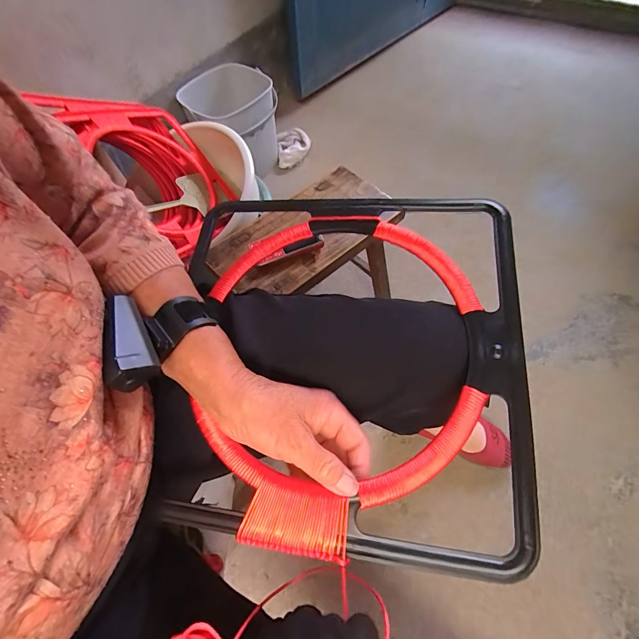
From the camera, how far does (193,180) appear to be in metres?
0.865

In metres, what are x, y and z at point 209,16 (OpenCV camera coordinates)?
(-0.363, -1.004, 1.130)

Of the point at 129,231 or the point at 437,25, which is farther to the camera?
the point at 437,25

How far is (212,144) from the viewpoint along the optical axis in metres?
0.897

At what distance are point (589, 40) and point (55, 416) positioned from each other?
6.974 feet

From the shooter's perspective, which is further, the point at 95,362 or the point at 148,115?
the point at 148,115

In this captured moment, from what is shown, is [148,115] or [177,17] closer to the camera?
[148,115]

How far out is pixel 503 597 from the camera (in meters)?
0.603

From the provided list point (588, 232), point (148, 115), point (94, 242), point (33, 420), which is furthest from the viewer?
point (588, 232)

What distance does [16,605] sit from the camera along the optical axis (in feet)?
0.611

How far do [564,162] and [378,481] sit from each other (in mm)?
1232

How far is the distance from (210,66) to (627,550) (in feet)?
5.527

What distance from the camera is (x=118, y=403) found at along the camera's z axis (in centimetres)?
26.7

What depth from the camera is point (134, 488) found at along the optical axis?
0.257 m

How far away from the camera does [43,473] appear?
0.203 metres

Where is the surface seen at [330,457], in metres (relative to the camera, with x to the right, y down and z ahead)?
(0.008, 0.104, 0.256)

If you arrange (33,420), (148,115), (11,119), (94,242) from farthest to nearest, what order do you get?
(148,115), (94,242), (11,119), (33,420)

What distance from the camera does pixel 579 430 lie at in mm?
749

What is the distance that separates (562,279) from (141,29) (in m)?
1.357

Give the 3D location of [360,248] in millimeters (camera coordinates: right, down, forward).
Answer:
(78, -135, 652)

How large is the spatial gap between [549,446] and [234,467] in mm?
744

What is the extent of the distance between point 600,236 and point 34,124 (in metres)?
1.252

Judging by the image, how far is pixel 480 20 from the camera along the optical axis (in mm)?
1891
